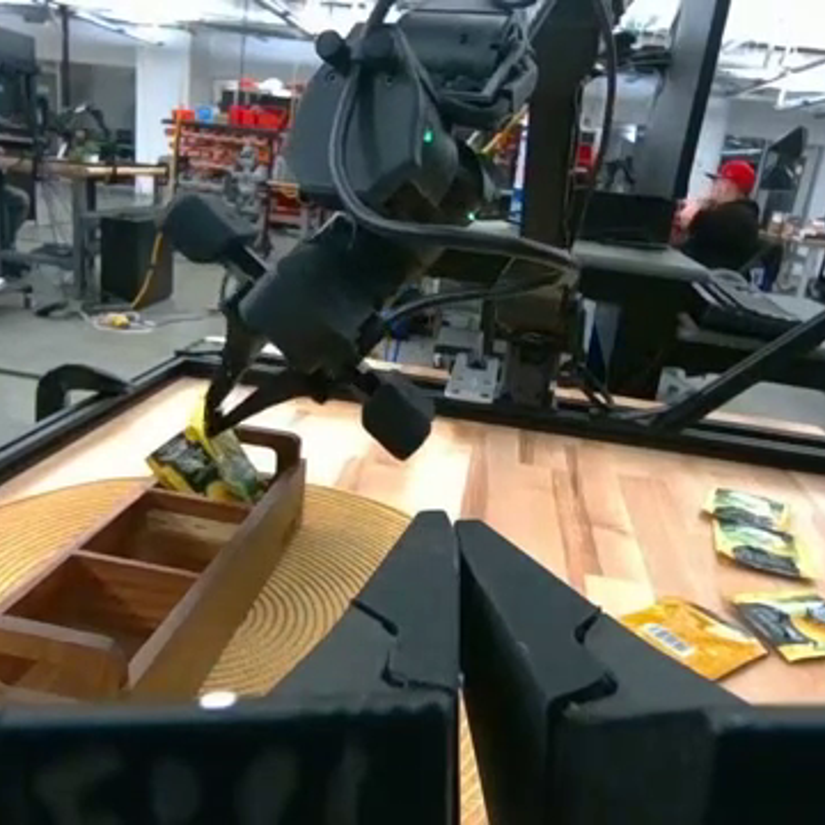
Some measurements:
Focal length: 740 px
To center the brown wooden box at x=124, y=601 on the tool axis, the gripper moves 14.1 cm to the left and 15.0 cm down.
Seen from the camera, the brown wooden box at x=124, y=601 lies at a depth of 35.8 cm.
